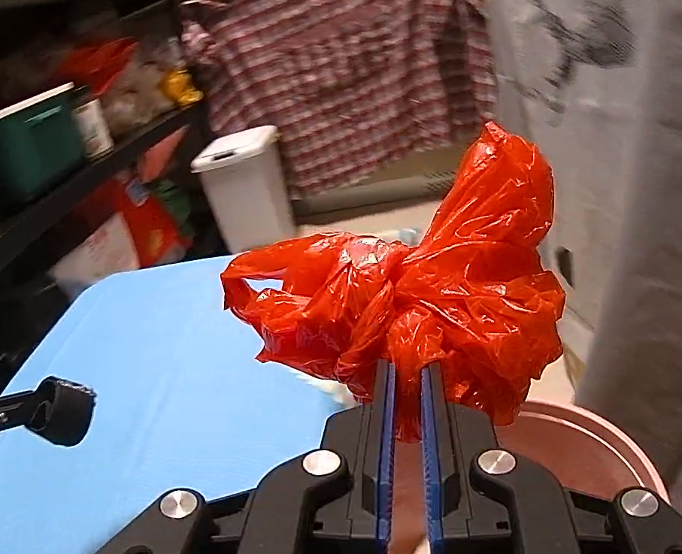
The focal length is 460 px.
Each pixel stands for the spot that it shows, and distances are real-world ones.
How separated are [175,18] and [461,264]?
51.68 inches

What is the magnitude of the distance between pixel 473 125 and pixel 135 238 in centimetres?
91.5

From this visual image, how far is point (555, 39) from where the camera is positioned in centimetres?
40.3

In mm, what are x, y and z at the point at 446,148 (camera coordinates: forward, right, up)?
(1290, 302, 376)

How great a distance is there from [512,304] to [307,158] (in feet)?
3.976

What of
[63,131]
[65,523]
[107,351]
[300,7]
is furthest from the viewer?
[300,7]

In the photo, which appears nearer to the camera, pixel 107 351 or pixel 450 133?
pixel 107 351

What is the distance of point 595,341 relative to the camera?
1.177 feet

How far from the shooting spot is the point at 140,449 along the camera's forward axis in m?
0.364

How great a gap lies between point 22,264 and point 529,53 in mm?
908

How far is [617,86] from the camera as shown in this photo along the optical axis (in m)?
0.337

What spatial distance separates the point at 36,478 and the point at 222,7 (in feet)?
3.868

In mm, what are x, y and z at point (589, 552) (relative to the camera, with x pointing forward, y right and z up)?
(60, 40, -48)

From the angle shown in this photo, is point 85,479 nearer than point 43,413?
No

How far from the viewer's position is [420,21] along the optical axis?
1.047 meters

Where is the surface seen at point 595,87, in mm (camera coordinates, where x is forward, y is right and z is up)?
(371, 242, 185)

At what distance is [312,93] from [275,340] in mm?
1169

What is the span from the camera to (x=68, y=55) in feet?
2.571

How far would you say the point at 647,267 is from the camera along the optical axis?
0.279 m

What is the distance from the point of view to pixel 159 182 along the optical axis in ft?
3.788

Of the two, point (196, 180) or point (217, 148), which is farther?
point (196, 180)

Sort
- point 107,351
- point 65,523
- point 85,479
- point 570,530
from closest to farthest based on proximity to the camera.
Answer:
point 570,530, point 65,523, point 85,479, point 107,351

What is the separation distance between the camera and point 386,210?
1.396 metres
